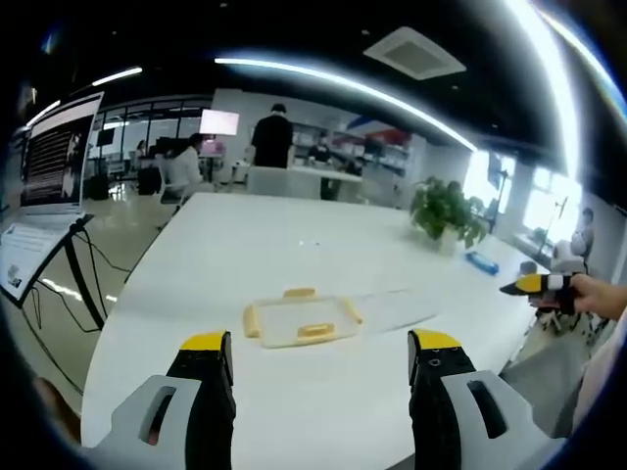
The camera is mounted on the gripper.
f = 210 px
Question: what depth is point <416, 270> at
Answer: 59.5 centimetres.

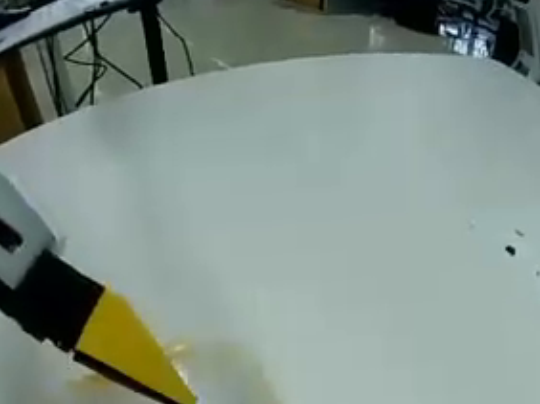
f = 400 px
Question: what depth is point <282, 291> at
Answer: 27.8 centimetres.

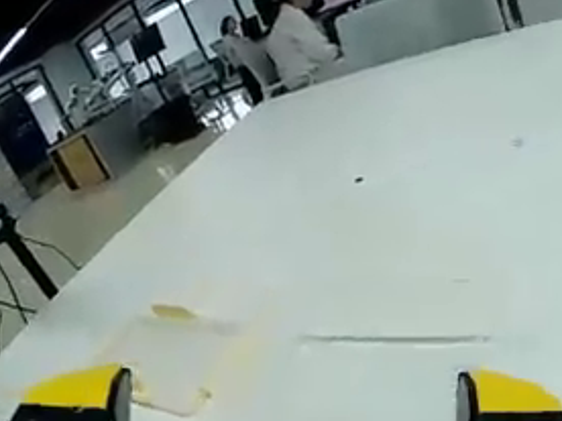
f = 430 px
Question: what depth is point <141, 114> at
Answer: 507.4 centimetres.

